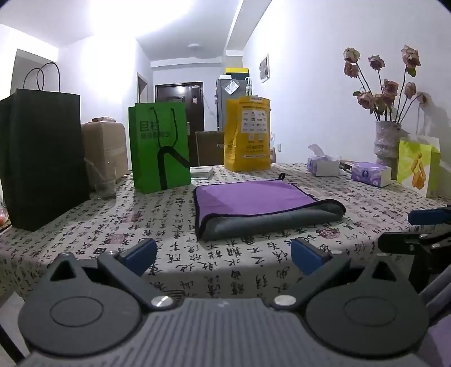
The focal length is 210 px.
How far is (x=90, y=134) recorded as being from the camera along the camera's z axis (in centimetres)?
56.7

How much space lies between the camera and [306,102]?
1.558 m

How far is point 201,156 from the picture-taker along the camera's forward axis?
5.215 ft

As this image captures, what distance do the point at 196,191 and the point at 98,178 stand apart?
0.309 m

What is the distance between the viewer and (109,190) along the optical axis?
0.574 m

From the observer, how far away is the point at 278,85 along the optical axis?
2093 millimetres

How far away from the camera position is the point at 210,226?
33.8 cm

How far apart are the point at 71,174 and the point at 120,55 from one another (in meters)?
2.997

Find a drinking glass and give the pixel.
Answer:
(103, 181)

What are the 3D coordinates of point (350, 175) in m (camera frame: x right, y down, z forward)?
(0.525, -0.053, 0.762)

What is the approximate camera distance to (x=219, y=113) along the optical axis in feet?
11.098

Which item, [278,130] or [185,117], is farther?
[278,130]

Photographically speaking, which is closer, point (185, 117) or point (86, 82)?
point (185, 117)

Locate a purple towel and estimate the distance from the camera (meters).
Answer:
(254, 200), 0.508 meters

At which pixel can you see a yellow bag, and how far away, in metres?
(246, 134), 0.821 metres

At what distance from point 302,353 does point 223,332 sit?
2.2 cm

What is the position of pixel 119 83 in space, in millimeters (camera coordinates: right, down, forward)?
(-1554, -1538, 2535)

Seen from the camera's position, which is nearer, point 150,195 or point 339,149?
point 150,195

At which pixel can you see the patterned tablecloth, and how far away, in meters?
[158,214], 0.445 meters

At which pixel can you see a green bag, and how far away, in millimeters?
[159, 144], 602 millimeters

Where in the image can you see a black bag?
(42,158)

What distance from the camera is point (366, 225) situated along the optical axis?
344 mm

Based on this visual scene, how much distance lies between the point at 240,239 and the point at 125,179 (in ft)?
2.137
